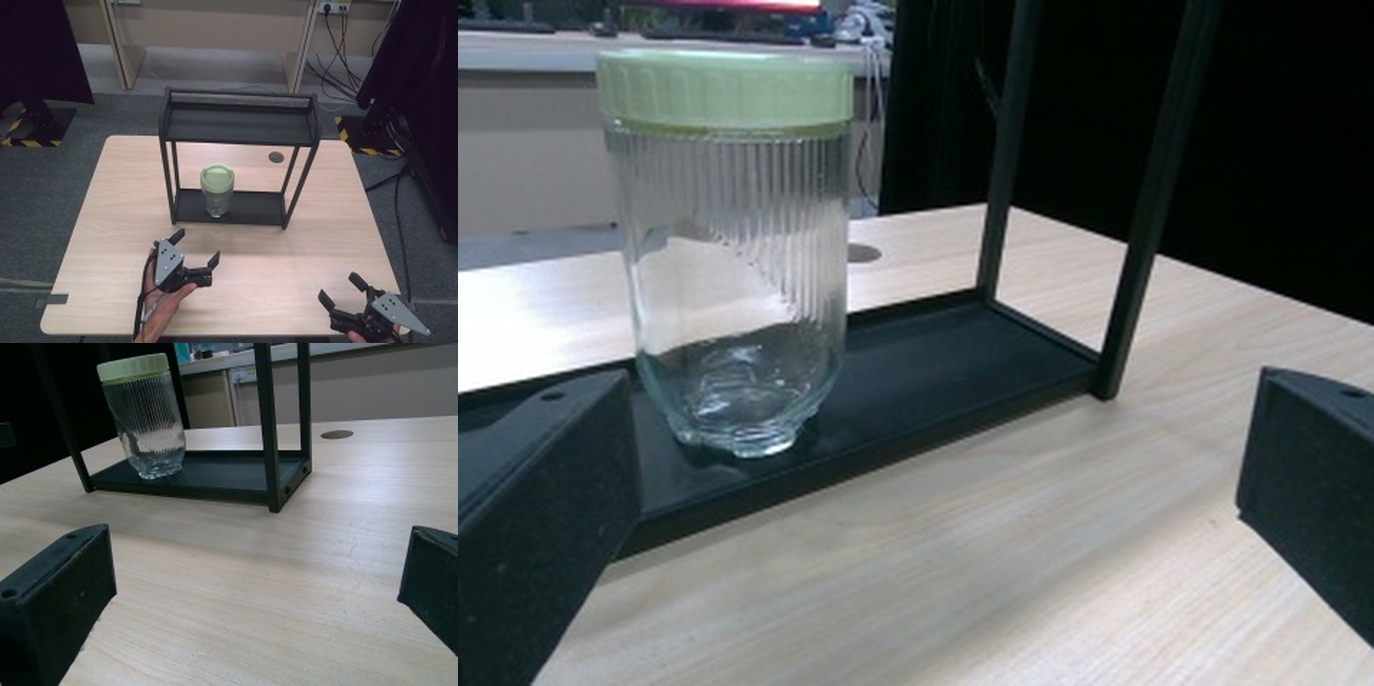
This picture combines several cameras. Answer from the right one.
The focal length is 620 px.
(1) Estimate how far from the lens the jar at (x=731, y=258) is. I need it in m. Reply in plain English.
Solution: The depth of the jar at (x=731, y=258) is 0.187 m.
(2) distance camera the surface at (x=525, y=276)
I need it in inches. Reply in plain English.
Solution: The surface at (x=525, y=276) appears at a camera distance of 16.5 in.
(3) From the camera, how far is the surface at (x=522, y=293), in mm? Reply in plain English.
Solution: The surface at (x=522, y=293) has a depth from the camera of 394 mm.
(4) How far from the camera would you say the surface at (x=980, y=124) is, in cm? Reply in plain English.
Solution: The camera sees the surface at (x=980, y=124) at a depth of 144.0 cm.
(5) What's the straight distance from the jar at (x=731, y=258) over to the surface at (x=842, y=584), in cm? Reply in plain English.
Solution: A straight line from the jar at (x=731, y=258) to the surface at (x=842, y=584) would be 11.1 cm long.
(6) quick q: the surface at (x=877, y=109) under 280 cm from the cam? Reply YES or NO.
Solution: YES
